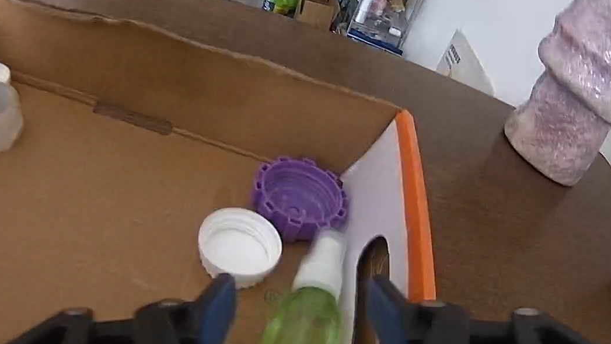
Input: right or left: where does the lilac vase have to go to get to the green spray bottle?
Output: left
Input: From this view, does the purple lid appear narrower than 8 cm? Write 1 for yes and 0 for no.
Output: 1
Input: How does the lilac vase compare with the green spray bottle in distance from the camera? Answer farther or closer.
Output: farther
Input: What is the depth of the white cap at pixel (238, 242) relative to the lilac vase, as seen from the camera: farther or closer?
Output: closer
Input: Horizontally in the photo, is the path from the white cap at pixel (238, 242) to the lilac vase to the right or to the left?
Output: right
